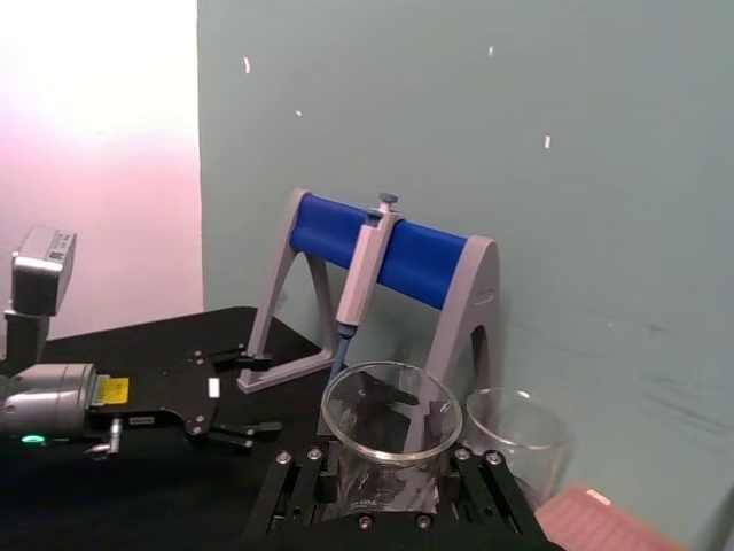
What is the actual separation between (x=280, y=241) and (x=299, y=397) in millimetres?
213

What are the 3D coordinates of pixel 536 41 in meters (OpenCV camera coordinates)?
(0.161, -0.219, 0.419)

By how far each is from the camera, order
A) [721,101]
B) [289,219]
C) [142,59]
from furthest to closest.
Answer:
[142,59], [289,219], [721,101]

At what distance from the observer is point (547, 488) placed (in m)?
0.40

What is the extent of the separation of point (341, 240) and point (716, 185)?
1.127ft

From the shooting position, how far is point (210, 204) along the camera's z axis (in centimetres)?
103.1

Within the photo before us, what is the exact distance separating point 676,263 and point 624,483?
0.21 meters

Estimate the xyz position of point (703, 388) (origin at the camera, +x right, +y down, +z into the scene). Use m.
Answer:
(0.271, 0.090, 0.357)

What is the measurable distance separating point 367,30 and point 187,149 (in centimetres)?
59.1

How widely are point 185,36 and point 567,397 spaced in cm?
98.8

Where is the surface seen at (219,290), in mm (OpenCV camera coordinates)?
(-339, 36, 1060)

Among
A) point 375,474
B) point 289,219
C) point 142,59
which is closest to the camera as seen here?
point 375,474

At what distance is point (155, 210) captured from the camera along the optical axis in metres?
1.01

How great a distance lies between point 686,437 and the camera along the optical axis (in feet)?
1.22

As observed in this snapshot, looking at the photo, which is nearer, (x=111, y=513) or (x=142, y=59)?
(x=111, y=513)

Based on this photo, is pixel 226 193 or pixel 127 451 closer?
pixel 127 451

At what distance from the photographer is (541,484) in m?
0.40

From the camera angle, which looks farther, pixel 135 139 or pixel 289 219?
pixel 135 139

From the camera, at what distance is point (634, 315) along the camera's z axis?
1.272ft

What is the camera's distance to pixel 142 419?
0.36 meters

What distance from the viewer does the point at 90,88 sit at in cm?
86.6

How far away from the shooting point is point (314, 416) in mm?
578

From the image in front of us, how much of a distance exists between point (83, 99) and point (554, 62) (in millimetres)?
860
